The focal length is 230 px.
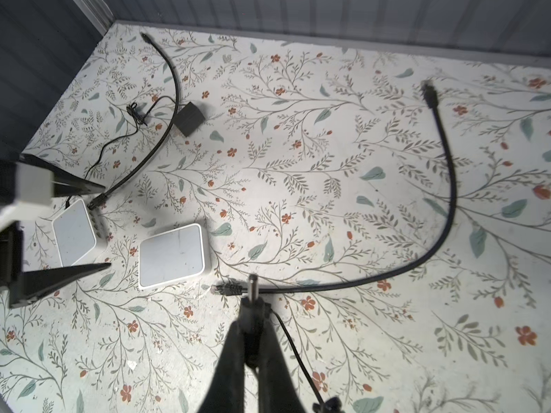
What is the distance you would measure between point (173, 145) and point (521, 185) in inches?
19.38

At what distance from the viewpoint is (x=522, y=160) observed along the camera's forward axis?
310 millimetres

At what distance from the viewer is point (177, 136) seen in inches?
16.32

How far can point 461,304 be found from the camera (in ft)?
0.899

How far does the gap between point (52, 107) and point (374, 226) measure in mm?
817

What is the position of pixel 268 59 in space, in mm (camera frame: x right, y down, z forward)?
(-15, -260, 434)

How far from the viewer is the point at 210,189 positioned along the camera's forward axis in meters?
0.369

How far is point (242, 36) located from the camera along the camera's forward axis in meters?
0.468

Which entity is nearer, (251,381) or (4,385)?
(251,381)

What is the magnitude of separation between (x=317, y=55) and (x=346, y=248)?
321mm

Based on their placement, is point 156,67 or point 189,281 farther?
point 156,67

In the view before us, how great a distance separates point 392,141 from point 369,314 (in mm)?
219

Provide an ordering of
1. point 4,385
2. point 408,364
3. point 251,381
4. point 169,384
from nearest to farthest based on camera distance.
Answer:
point 251,381 → point 408,364 → point 169,384 → point 4,385

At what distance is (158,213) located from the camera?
0.371 meters

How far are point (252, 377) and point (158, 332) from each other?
0.314 meters

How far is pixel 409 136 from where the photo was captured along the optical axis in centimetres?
34.3

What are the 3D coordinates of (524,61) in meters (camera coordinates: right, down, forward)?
(0.339, -0.187, 0.354)

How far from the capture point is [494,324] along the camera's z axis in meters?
0.265

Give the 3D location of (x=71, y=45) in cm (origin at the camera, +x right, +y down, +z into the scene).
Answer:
(-55.2, -40.9, 56.9)

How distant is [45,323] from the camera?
342 millimetres

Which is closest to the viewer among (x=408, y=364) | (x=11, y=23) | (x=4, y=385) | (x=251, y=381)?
(x=251, y=381)

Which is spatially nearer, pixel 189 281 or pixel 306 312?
pixel 306 312

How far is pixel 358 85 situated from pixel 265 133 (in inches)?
6.47
